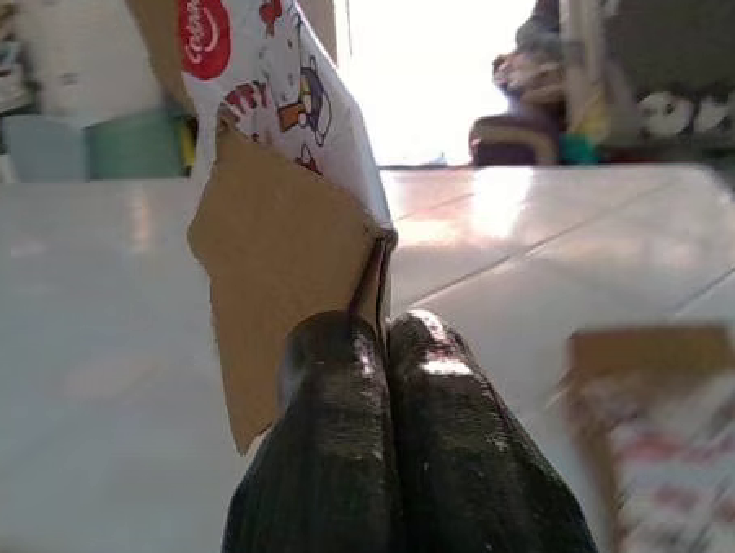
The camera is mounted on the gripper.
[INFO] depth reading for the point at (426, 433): 0.069 m
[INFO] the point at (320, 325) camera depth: 0.090 m
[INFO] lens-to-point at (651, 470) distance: 0.244 m
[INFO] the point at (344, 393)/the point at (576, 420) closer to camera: the point at (344, 393)
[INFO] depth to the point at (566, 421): 0.288 m
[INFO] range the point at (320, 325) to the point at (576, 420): 0.224 m
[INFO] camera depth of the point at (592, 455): 0.262 m
